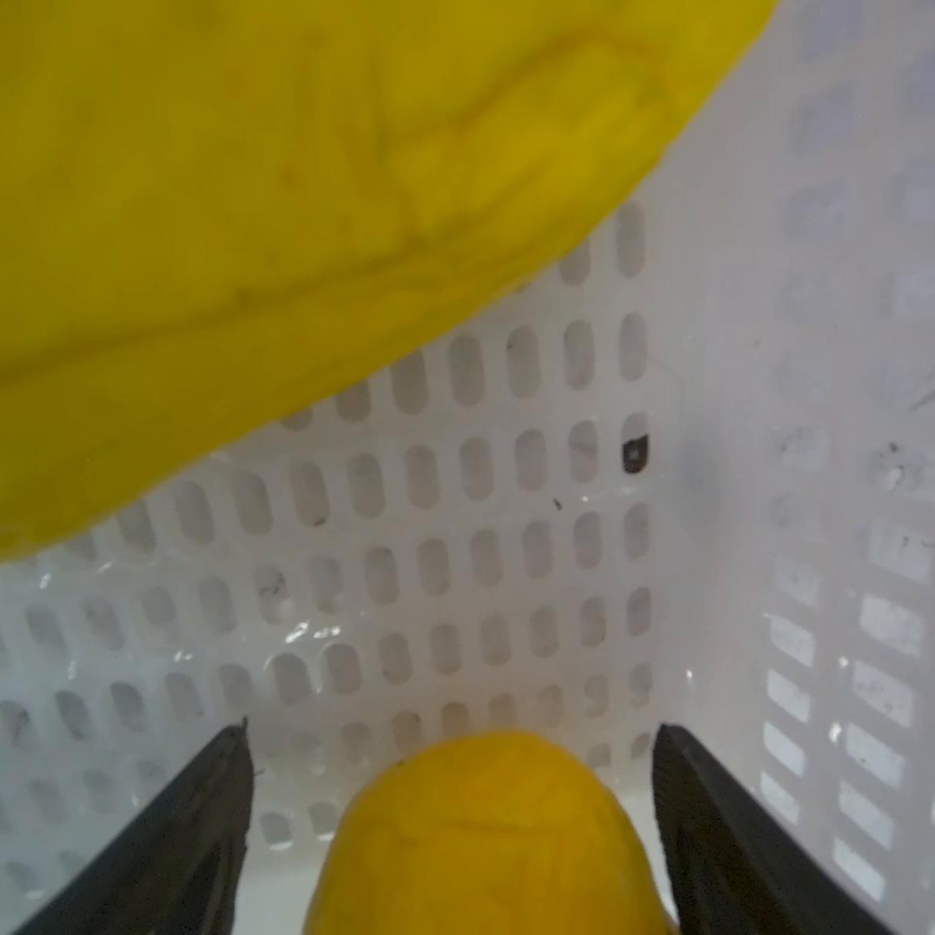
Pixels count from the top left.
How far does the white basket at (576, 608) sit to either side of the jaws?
right 25 mm
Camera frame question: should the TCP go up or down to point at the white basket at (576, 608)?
up
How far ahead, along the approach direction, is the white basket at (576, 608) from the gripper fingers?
21 mm
